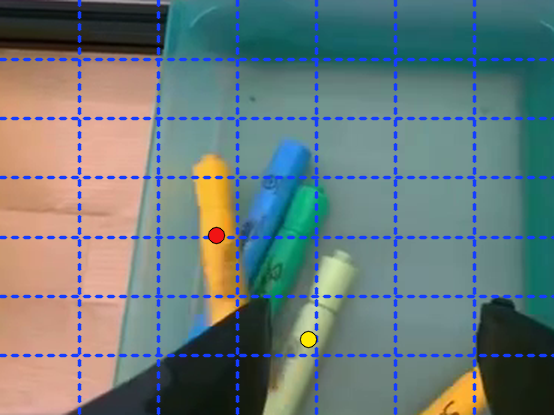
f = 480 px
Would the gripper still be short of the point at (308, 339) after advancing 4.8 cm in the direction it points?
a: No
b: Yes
b
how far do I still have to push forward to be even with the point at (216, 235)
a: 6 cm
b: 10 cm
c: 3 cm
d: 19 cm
b
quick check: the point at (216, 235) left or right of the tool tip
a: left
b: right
a
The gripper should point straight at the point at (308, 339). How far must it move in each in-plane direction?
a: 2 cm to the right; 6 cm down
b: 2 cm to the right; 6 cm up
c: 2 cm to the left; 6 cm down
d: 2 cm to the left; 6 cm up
c
